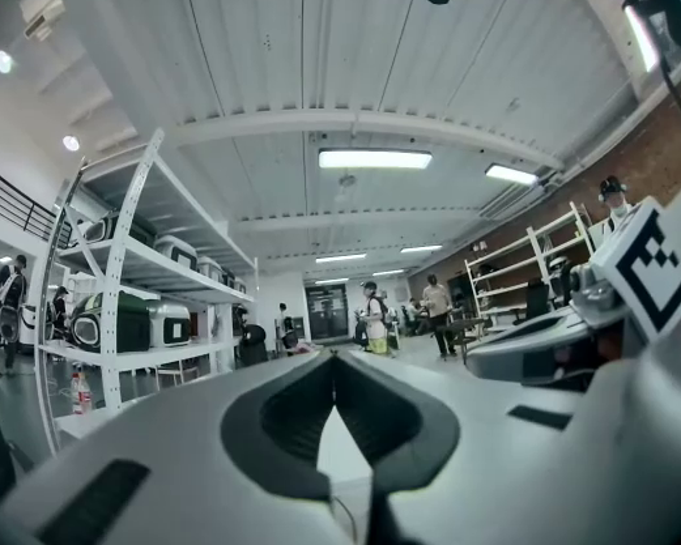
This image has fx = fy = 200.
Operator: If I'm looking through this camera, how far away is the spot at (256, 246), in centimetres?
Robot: 406.6 centimetres
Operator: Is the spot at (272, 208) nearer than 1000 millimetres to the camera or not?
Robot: no
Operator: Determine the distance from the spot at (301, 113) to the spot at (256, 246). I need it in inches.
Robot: 125.7 inches
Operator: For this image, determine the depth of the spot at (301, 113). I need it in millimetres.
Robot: 1363 millimetres
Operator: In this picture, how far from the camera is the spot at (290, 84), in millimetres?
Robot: 1145 millimetres
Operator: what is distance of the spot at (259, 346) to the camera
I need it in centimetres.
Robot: 169.1 centimetres
